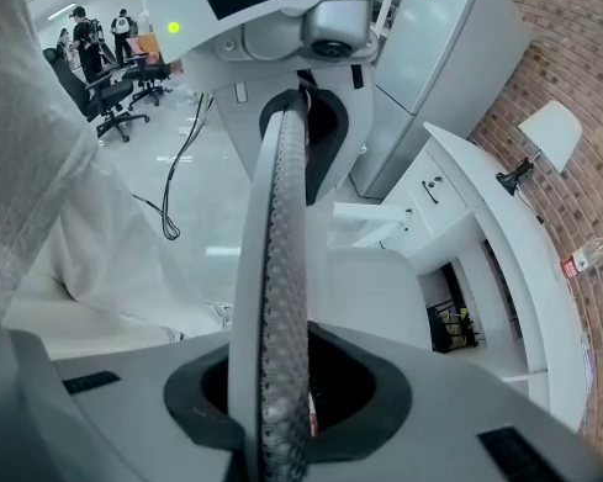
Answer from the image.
Input: Give me the depth of the spot at (x=318, y=151). Round it.
Output: 13 centimeters.
Input: Verify: the spot at (x=440, y=245) has smaller depth from the camera than the spot at (x=238, y=218).
Output: Yes.
Input: So how far away from us is the spot at (x=181, y=183) in this picture? Round it.
Output: 105 centimeters.
Input: the spot at (x=381, y=167) further than 200 centimeters from cam
Output: No.
Input: Give me the direct distance from the spot at (x=318, y=151) to the spot at (x=238, y=218). Round it.
Output: 96 centimeters.
Input: Depth of the spot at (x=143, y=164) from the viewer? Round it.
Output: 107 centimeters.
Input: Give me the depth of the spot at (x=192, y=208). Round it.
Output: 98 centimeters.
Input: The spot at (x=181, y=183) and the spot at (x=440, y=245): distance? Round it.
Output: 148 centimeters.
